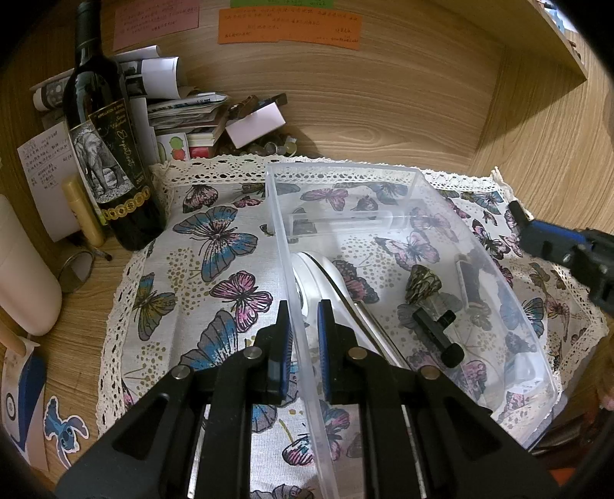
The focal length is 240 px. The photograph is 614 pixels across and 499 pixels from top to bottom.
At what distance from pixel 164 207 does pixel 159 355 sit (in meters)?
0.166

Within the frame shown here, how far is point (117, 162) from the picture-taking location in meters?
0.143

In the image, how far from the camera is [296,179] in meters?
0.194

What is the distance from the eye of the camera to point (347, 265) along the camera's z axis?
209 mm

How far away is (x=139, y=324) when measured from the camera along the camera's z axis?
146 millimetres

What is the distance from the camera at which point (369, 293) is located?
190mm

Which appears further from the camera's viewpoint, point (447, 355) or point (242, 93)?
point (242, 93)

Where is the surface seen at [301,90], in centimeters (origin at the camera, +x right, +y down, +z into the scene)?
(-0.9, -21.3, 26.4)

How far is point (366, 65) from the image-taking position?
24.8 cm

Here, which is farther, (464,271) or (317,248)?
(317,248)

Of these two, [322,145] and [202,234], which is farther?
[322,145]

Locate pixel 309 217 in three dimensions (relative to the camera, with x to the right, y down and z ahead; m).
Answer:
(0.002, -0.031, 0.229)

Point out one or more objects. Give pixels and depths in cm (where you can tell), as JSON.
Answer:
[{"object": "black clip", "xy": [438, 334], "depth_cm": 15.2}, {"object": "pinecone", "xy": [422, 282], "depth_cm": 18.3}, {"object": "white-rimmed mirror", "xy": [318, 276]}, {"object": "butterfly cloth", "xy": [215, 245], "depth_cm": 20.8}]

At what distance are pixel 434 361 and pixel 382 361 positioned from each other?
0.112 meters

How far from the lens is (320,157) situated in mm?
339

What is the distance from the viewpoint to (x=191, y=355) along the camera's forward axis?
137 millimetres

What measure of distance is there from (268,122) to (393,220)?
181mm

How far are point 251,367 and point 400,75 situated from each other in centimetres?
39.1
